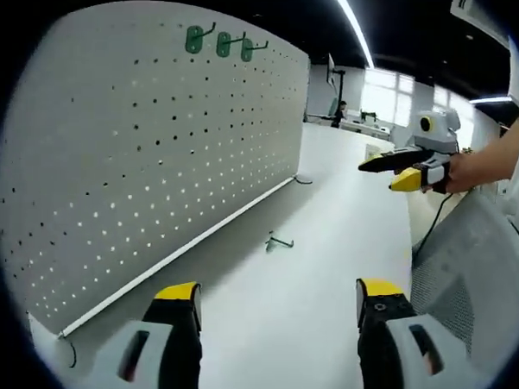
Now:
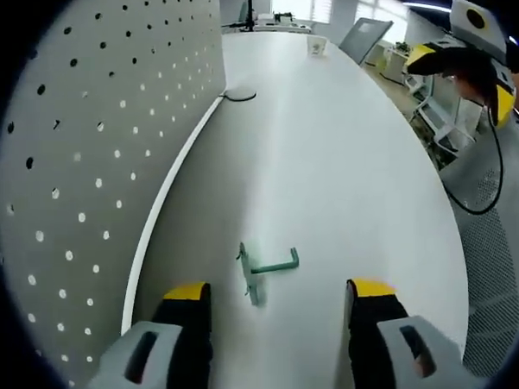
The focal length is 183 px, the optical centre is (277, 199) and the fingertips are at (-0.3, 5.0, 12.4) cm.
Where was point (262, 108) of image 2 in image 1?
[313, 189]
